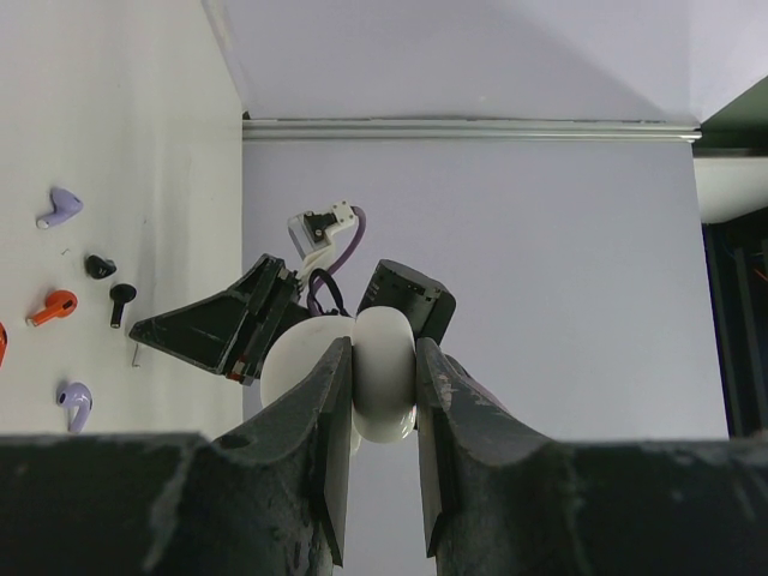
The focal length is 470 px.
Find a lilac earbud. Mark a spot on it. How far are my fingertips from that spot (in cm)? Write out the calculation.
Where the fingertips would meet: at (383, 347), depth ~ 14.9 cm
Lilac earbud: at (67, 204), depth ~ 27.5 cm
Ahead = object depth - fingertip depth = 27.5 - 14.9 = 12.6 cm
Right of the fingertips ~ -19.0 cm
Down from the fingertips ~ -6.8 cm
Straight-line distance = sqrt(ahead**2 + right**2 + down**2) = sqrt(12.6**2 + (-19.0)**2 + (-6.8)**2) = 23.8 cm
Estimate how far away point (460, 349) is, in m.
0.875
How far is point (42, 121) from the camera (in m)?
0.266
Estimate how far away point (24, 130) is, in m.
0.251
